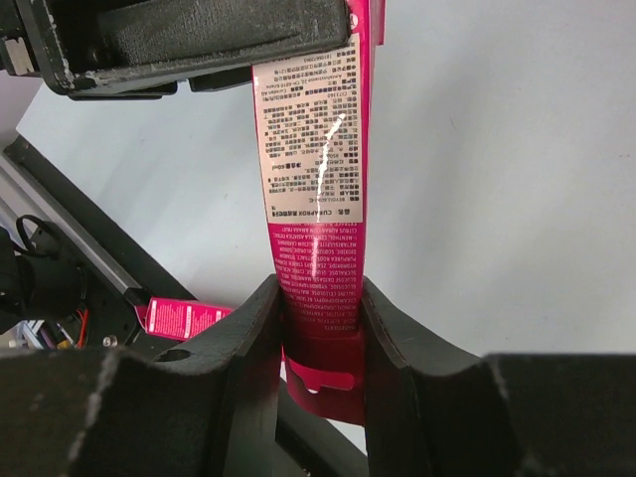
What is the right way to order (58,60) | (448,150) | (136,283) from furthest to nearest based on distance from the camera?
1. (136,283)
2. (448,150)
3. (58,60)

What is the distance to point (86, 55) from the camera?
0.12m

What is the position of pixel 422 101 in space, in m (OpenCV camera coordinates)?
(0.085, -0.118, 0.327)

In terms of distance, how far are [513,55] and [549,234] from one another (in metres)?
0.15

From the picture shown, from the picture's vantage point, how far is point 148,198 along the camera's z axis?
1.375 ft

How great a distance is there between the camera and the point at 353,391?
0.13 metres

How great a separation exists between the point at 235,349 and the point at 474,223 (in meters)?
0.26

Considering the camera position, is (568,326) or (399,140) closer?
(568,326)

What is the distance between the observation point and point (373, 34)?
0.11 meters

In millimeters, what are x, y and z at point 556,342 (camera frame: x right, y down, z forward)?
(159, 69, 263)

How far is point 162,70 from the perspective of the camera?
0.11 meters

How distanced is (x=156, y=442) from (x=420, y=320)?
0.906 ft

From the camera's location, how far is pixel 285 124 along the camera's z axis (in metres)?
0.11

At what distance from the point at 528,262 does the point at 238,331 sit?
0.25 metres

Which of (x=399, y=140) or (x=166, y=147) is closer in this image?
(x=399, y=140)

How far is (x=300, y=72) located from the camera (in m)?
0.11

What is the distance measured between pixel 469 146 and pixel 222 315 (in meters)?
0.24

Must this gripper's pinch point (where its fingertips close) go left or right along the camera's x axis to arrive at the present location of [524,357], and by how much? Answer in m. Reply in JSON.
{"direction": "right", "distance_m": 0.019}

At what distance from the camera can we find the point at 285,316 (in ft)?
0.43

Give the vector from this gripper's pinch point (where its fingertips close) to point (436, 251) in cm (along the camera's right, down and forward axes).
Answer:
(9.0, -0.8, 15.2)

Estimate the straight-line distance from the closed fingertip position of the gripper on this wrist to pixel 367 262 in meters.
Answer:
0.17

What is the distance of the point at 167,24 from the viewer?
111 millimetres

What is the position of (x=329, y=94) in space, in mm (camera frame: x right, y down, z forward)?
(2, -40, 105)

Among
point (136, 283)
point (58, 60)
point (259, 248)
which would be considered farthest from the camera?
point (136, 283)

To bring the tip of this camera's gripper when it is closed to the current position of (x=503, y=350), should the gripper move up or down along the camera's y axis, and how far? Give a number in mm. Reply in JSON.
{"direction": "down", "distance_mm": 60}

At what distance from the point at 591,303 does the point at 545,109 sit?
0.478 ft

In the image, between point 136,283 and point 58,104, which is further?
point 58,104
